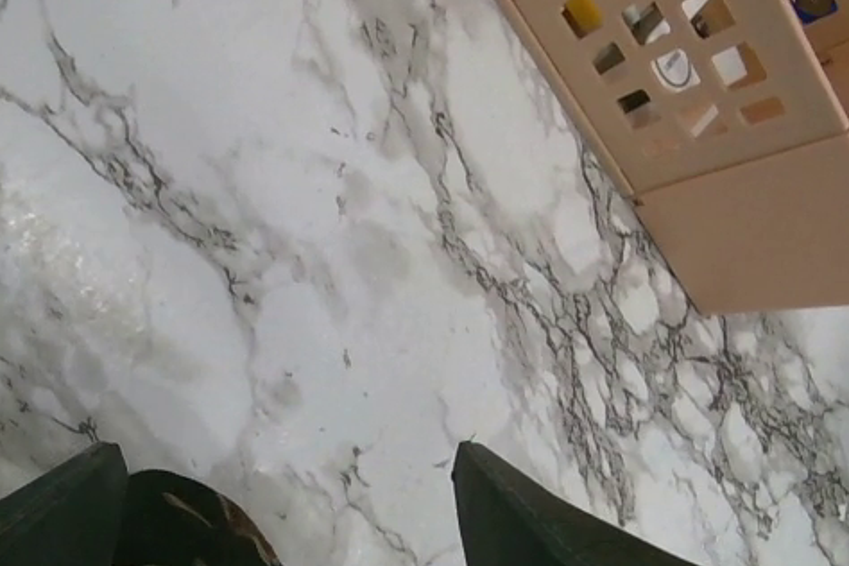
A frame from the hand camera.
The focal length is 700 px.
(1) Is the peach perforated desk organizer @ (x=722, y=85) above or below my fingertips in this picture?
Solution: above
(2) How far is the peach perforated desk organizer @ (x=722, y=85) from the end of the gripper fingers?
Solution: 20.2 cm
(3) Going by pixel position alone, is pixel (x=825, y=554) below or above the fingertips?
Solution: below
